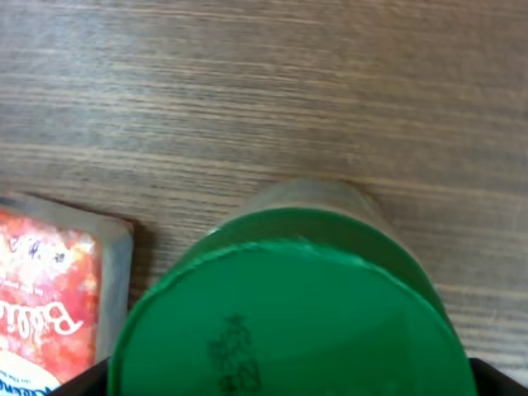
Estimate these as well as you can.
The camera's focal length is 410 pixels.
Prompt: Compute the x-y correction (tool frame, no approach) needed to point the gripper at the red packet at pixel (47, 252). Use inches. Roughly is fine. Use signs: + is left and up.
Response: [3, 0]

Prompt: What planar move lines the claw up with the green-lidded jar at pixel (288, 356), no forward motion (inches)? Roughly is fine. Use signs: + is left and up.
Response: [0, 1]

